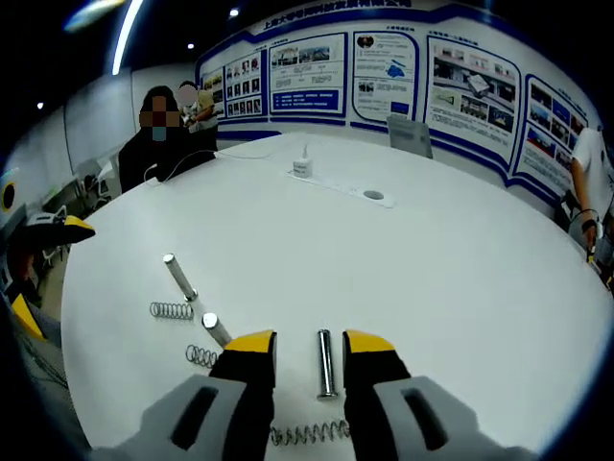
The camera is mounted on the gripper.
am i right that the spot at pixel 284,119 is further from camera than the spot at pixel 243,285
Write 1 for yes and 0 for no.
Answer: 1
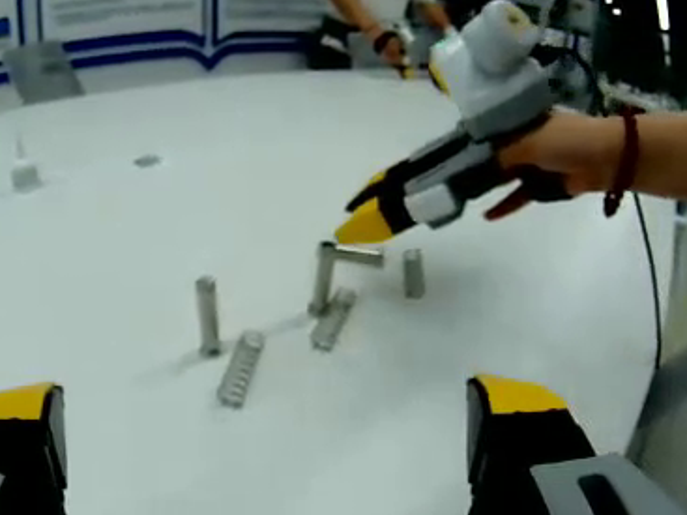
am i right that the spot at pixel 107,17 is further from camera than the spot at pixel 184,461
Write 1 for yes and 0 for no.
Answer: 1
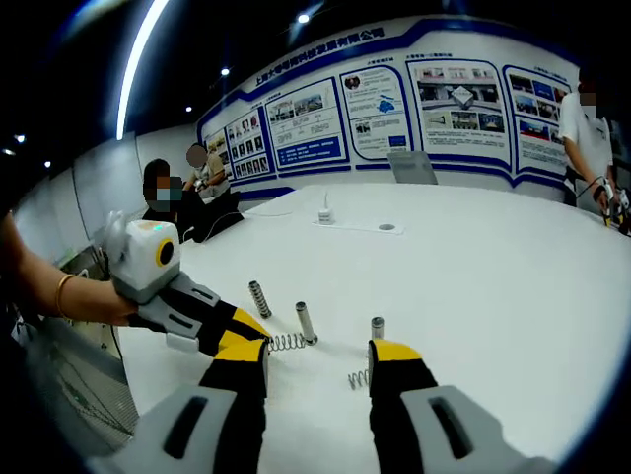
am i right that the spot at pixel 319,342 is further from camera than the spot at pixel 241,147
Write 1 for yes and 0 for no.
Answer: 0
